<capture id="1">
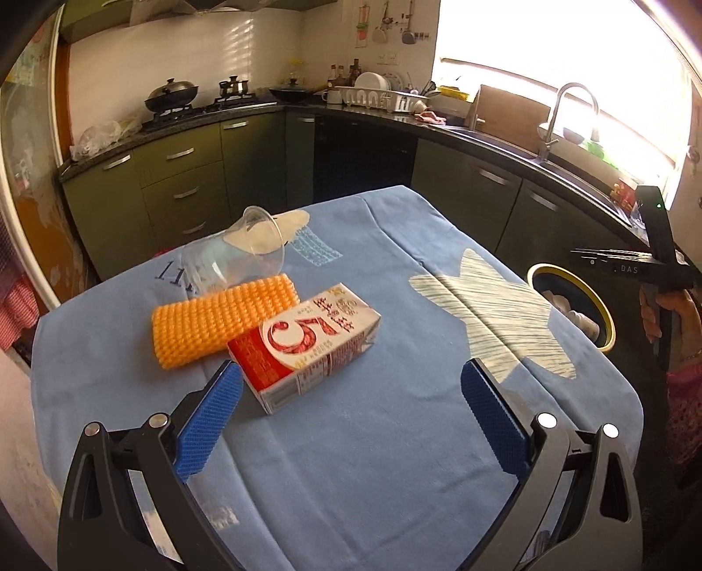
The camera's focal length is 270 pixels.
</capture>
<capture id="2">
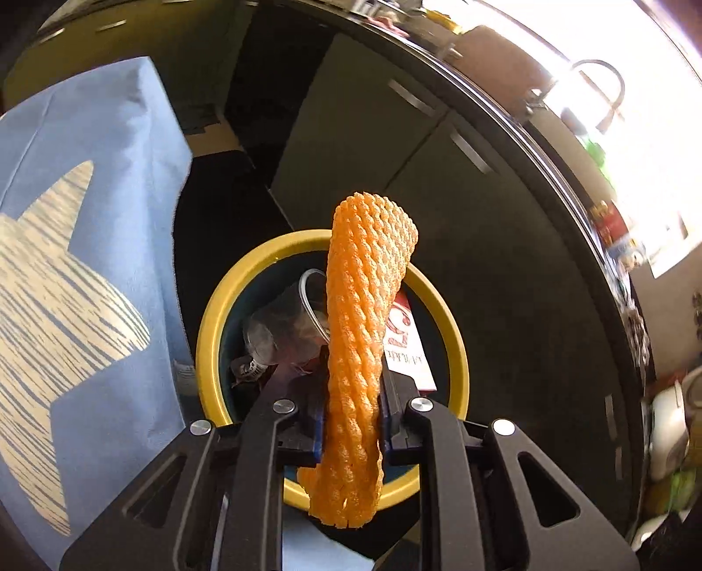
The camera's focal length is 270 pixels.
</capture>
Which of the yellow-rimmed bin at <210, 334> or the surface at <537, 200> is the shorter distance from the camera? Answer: The yellow-rimmed bin at <210, 334>.
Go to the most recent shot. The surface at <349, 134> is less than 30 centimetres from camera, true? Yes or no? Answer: No.
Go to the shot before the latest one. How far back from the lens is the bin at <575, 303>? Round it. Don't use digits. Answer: Forty-four centimetres.
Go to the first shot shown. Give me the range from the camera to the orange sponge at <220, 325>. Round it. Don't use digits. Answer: Twenty-one centimetres.
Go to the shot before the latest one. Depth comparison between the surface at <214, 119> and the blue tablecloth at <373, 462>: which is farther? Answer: The surface at <214, 119>.
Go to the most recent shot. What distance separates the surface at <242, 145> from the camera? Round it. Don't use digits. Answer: One hundred five centimetres.
